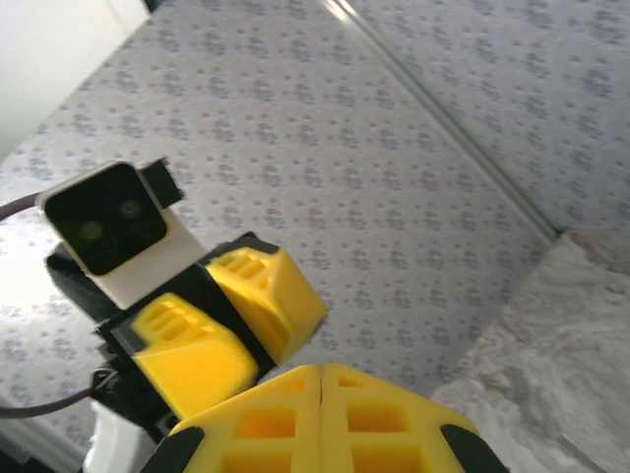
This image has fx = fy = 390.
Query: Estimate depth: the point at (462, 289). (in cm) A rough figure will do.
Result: Somewhere near 87 cm.
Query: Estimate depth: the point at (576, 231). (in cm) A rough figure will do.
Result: Roughly 81 cm.
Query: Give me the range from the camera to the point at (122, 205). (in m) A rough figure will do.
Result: It's roughly 0.18 m from the lens.
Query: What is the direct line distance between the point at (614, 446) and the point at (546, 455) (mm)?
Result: About 86 mm apart.
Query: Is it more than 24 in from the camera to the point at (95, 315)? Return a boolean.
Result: False
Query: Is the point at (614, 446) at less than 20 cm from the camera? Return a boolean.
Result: False
